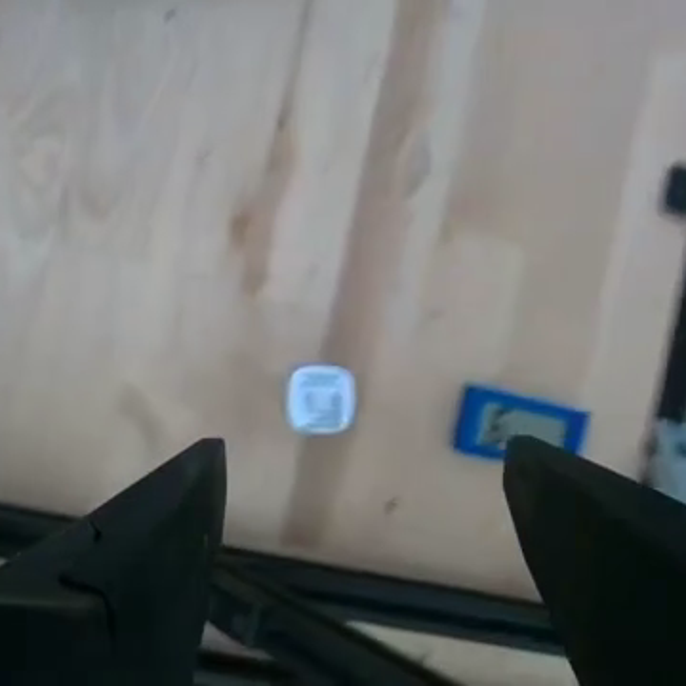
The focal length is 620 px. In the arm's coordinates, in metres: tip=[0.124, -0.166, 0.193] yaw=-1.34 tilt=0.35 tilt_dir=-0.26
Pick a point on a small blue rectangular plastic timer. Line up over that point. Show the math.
Small blue rectangular plastic timer: at (502, 416)
Going straight down, the gripper lands at: (259, 371)
Error right in the picture ≈ 0.120 m
Error up in the picture ≈ -0.023 m
Picture right, in the arm's axes = (cos(yaw), sin(yaw)) = (cos(-1.34), sin(-1.34)) = (0.229, -0.973)
Picture up, in the arm's axes = (-sin(yaw), cos(yaw)) = (0.973, 0.229)
Move = error right × picture right + error up × picture up = 0.120 × (0.229, -0.973) + (-0.023) × (0.973, 0.229) = (0.005, -0.122) m
Goal = tip + move = (0.124, -0.166) + (0.005, -0.122) = (0.129, -0.288) m
Length of the move = √(0.005² + (-0.122)²) = 0.122 m
Lined up to begin with (within 0.02 m)? 0.122 ≥ 0.02, so no
